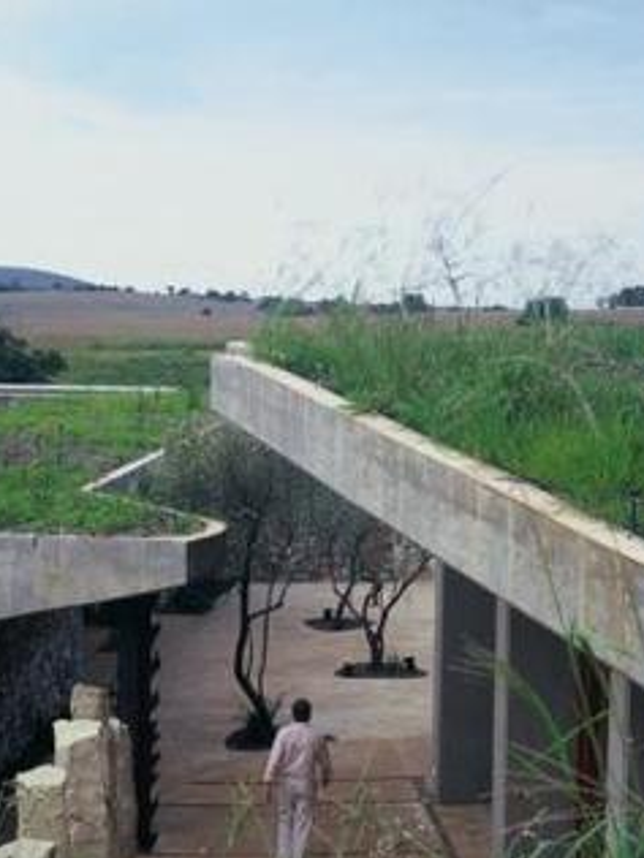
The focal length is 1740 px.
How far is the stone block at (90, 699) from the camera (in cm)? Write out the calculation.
Edges: (69, 702), (111, 702)
Physical span ≈ 29.6 cm
Span in the image = 111 - 69 = 42 px
Distance = focal length · physical span / span in the image = 1740 · 29.6 / 42 = 1226.3 cm
